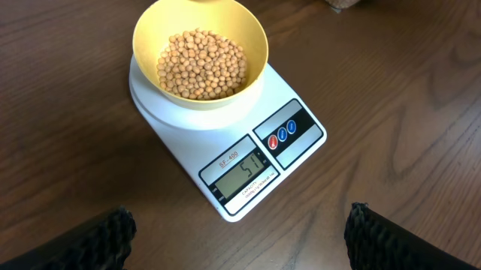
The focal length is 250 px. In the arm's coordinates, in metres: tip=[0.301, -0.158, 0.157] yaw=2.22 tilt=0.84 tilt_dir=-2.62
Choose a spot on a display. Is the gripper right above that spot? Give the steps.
Display: pixel (242, 174)
Going straight down, the gripper lands at: (218, 227)
Error right in the image ≈ 0.021 m
Error up in the image ≈ 0.051 m
Image right, in the arm's axes = (cos(yaw), sin(yaw)) = (cos(2.22), sin(2.22)) = (-0.605, 0.797)
Image up, in the arm's axes = (-sin(yaw), cos(yaw)) = (-0.797, -0.605)
Move = error right · image right + error up · image up = 0.021 · (-0.605, 0.797) + 0.051 · (-0.797, -0.605) = (-0.053, -0.014) m
Goal = tip + move = (0.301, -0.158) + (-0.053, -0.014) = (0.248, -0.172) m
Length of the move = √((-0.053)² + (-0.014)²) = 0.055 m
Lined up (within 0.02 m)? 0.055 ≥ 0.02, so no
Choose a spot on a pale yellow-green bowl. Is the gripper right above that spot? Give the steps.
Pale yellow-green bowl: pixel (152, 32)
Going straight down, the gripper lands at: (218, 227)
Error right in the image ≈ -0.074 m
Error up in the image ≈ 0.172 m
Image right, in the arm's axes = (cos(yaw), sin(yaw)) = (cos(2.22), sin(2.22)) = (-0.605, 0.797)
Image up, in the arm's axes = (-sin(yaw), cos(yaw)) = (-0.797, -0.605)
Move = error right · image right + error up · image up = -0.074 · (-0.605, 0.797) + 0.172 · (-0.797, -0.605) = (-0.092, -0.163) m
Goal = tip + move = (0.301, -0.158) + (-0.092, -0.163) = (0.209, -0.321) m
Length of the move = √((-0.092)² + (-0.163)²) = 0.187 m
Lined up (within 0.02 m)? 0.187 ≥ 0.02, so no
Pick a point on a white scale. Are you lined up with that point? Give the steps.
White scale: pixel (189, 135)
Going straight down, the gripper lands at: (218, 227)
Error right in the image ≈ -0.035 m
Error up in the image ≈ 0.089 m
Image right, in the arm's axes = (cos(yaw), sin(yaw)) = (cos(2.22), sin(2.22)) = (-0.605, 0.797)
Image up, in the arm's axes = (-sin(yaw), cos(yaw)) = (-0.797, -0.605)
Move = error right · image right + error up · image up = -0.035 · (-0.605, 0.797) + 0.089 · (-0.797, -0.605) = (-0.050, -0.082) m
Goal = tip + move = (0.301, -0.158) + (-0.050, -0.082) = (0.251, -0.240) m
Length of the move = √((-0.050)² + (-0.082)²) = 0.096 m
Lined up (within 0.02 m)? 0.096 ≥ 0.02, so no
